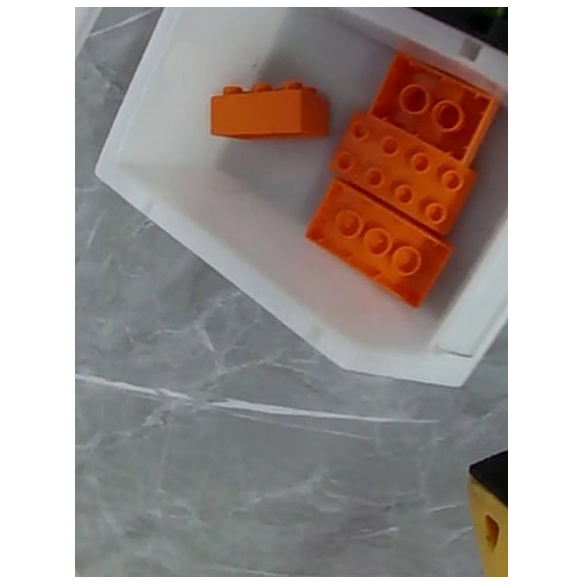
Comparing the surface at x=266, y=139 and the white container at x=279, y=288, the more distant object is the surface at x=266, y=139.
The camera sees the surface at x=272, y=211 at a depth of 29.0 centimeters.
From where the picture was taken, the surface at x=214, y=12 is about 23.5 centimeters away.
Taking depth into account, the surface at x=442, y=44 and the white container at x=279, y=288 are 10.5 centimeters apart.
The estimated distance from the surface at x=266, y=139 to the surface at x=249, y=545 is 24.6 centimeters.
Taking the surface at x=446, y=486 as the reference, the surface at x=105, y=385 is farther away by 9.7 centimeters.
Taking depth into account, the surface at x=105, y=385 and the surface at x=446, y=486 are 23.0 centimeters apart.
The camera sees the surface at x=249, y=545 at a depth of 34.5 centimeters.
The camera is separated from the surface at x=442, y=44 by 17.5 centimeters.
